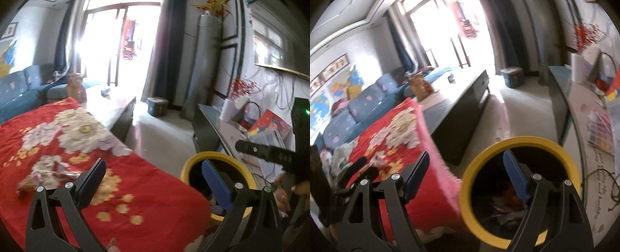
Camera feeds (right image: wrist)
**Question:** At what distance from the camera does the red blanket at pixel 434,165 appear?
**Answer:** Approximately 264 mm

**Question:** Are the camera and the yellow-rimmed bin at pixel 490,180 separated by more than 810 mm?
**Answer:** No

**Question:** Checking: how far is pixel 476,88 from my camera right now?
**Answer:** Approximately 1133 mm

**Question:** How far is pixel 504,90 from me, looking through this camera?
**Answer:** Approximately 1586 mm

